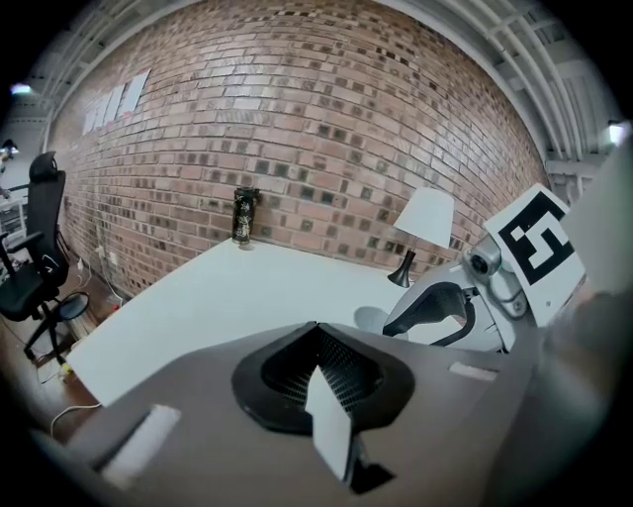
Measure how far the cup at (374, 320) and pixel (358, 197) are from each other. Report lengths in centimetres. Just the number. 44.7
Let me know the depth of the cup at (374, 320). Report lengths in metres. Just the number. 0.319
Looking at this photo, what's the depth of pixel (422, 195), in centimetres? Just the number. 43.1
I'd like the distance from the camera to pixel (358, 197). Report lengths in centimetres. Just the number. 55.9
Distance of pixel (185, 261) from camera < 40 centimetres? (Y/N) N
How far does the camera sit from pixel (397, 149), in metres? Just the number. 0.497
